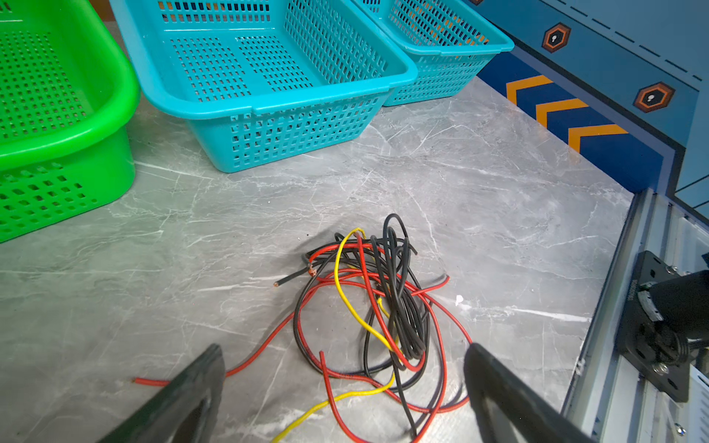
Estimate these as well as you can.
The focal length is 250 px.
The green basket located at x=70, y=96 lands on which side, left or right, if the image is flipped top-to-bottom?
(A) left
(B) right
(A)
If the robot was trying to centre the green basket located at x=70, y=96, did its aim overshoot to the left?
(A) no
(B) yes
(A)
